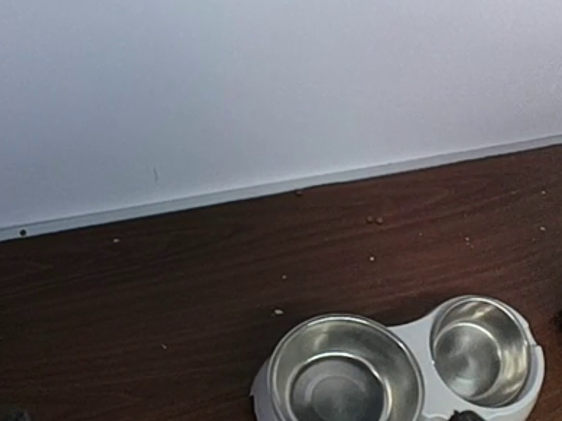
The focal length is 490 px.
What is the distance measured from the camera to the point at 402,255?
1.930 ft

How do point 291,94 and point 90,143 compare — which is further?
point 291,94

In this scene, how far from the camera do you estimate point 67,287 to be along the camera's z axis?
20.06 inches

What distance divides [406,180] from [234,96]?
0.286 metres

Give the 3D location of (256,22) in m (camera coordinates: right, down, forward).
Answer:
(-0.025, -0.205, 0.503)

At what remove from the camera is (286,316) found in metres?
0.514

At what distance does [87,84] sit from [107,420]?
348 mm

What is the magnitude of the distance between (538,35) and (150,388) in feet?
2.336

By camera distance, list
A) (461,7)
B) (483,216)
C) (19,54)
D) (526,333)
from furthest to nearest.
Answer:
(483,216) → (461,7) → (526,333) → (19,54)

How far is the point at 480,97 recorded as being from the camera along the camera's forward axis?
2.276 feet

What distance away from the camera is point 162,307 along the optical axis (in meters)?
0.507

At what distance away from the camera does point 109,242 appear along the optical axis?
1.847 feet

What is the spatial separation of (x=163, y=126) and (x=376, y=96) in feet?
0.919

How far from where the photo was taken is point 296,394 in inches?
16.72

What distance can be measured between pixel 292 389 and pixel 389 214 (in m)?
0.295

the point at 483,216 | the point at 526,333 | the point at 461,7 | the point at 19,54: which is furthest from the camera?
the point at 483,216

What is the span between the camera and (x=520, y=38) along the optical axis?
63.9 centimetres

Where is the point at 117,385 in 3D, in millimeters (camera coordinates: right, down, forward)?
(-157, 173, 436)

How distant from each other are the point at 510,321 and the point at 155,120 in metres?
0.456

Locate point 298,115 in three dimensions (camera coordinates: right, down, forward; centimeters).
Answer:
(2.3, -12.1, 60.8)

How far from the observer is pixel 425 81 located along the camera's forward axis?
63.7cm

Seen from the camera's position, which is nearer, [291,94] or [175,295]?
[175,295]

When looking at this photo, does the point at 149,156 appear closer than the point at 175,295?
No
